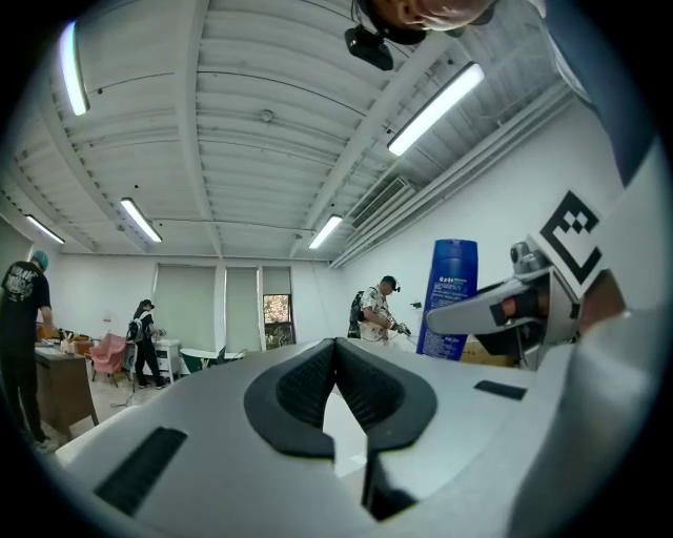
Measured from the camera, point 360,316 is 192 centimeters away.
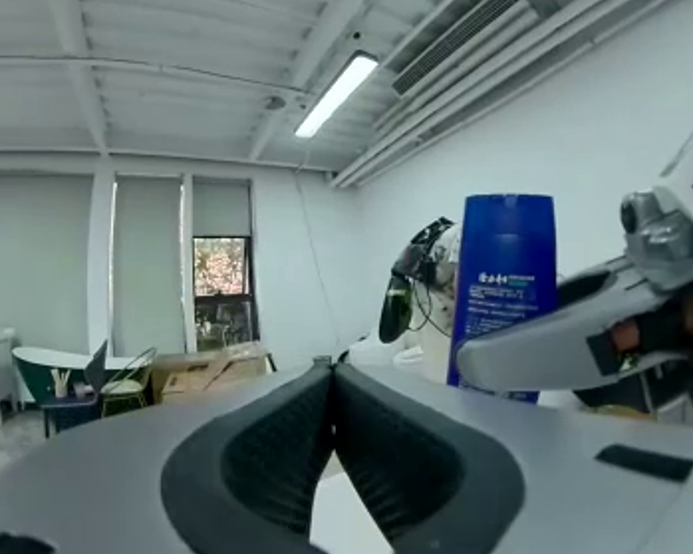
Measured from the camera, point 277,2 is 135 centimeters away.
